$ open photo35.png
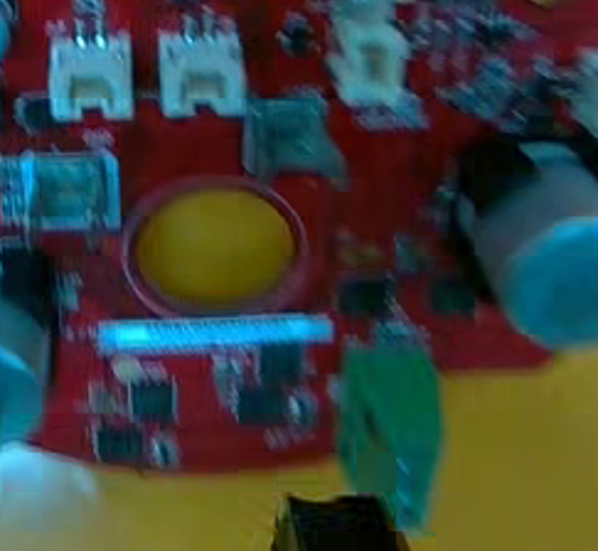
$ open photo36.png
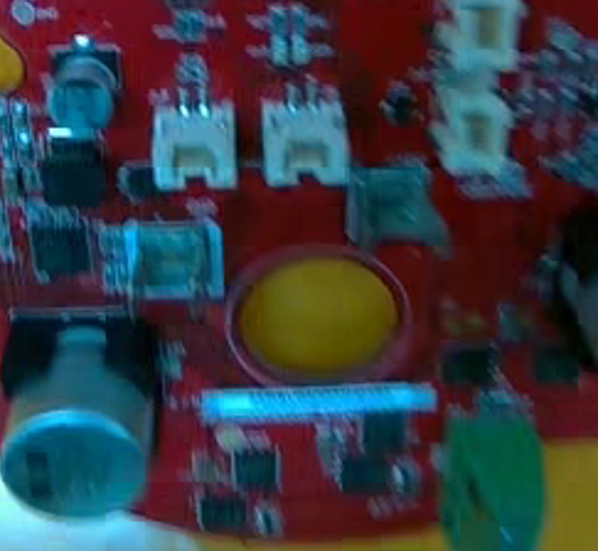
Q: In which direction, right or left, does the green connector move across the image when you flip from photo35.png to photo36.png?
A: right
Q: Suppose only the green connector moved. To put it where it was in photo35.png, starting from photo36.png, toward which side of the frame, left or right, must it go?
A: left
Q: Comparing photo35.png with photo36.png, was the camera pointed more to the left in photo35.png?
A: no
